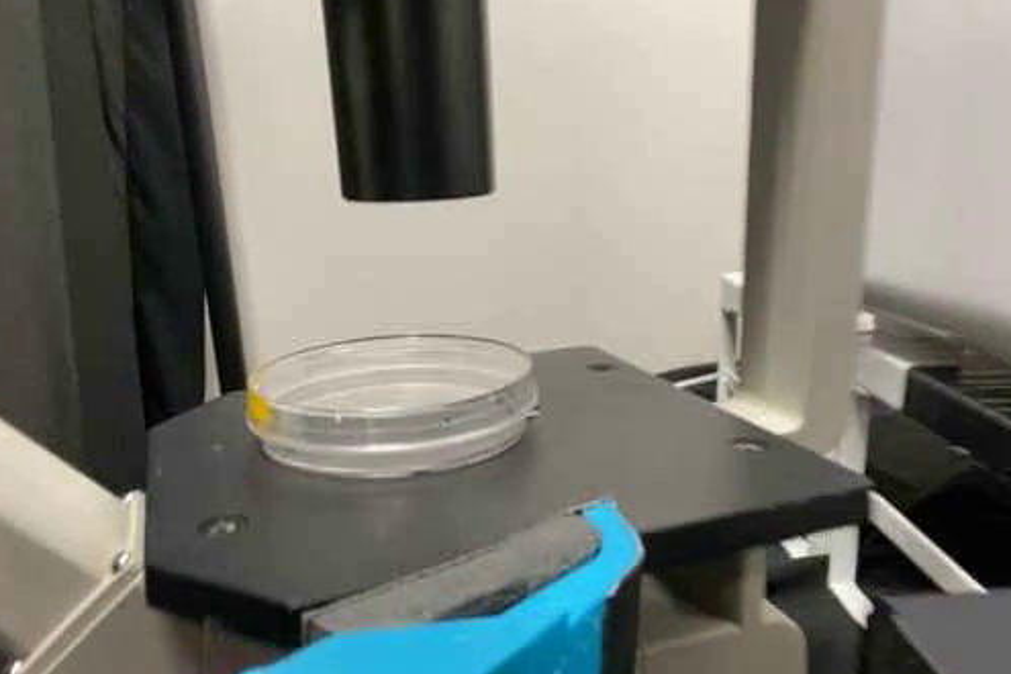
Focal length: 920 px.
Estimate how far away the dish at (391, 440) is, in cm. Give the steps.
Actual size ≈ 9.1 cm
Edge pixels: (245, 415), (537, 397)
Size in pixels = sqrt((537 - 245)^2 + (415 - 397)^2) = 293 px
Distance = focal length * actual size / size in pixels = 920 * 9.1 / 293 = 28.6 cm
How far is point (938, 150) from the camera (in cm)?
39.7
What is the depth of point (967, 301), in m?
0.379
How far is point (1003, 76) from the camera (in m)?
0.350
